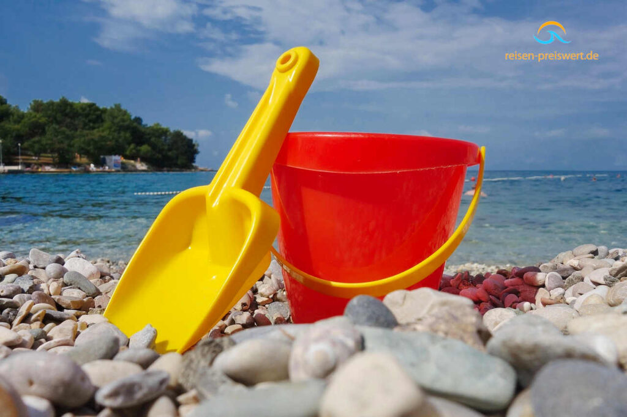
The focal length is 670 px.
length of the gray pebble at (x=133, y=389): 0.041 m
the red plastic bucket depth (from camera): 0.521 m
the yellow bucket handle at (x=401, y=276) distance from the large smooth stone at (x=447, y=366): 0.178 m
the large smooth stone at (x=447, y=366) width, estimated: 0.056 m
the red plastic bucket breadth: 0.175 m
